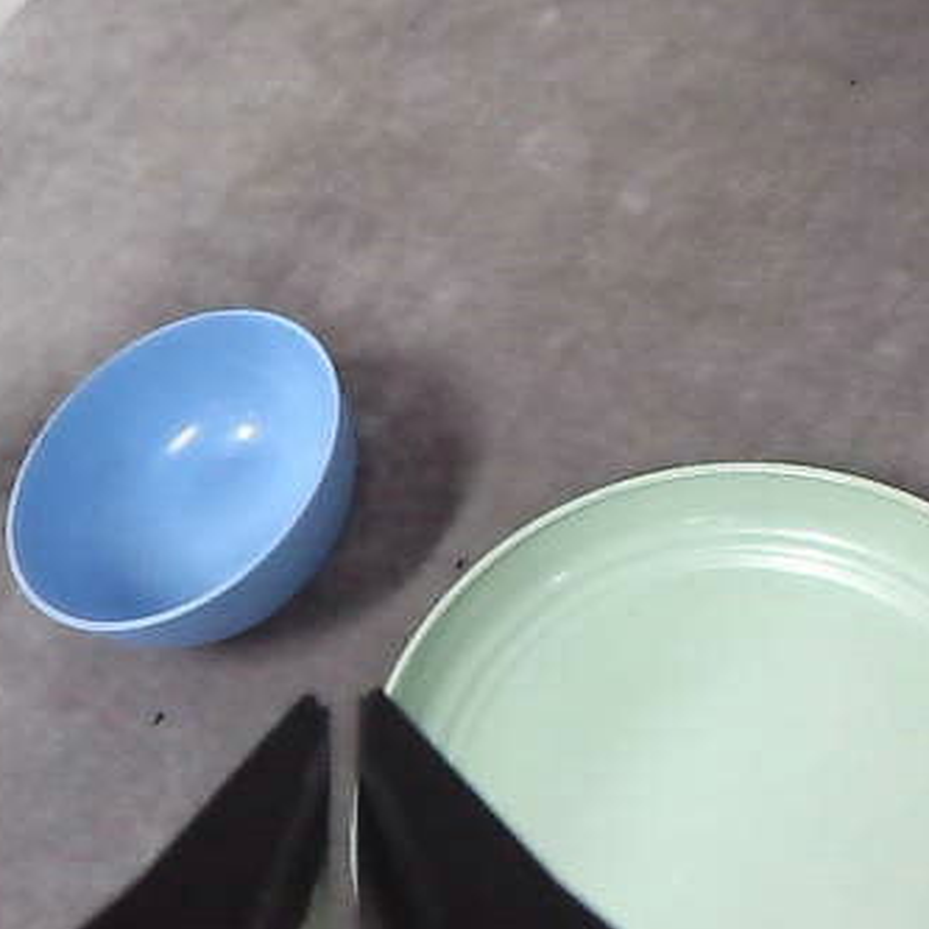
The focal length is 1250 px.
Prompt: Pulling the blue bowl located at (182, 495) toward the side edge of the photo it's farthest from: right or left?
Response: Right.

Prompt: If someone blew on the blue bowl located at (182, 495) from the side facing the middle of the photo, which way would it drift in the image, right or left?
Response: Left.

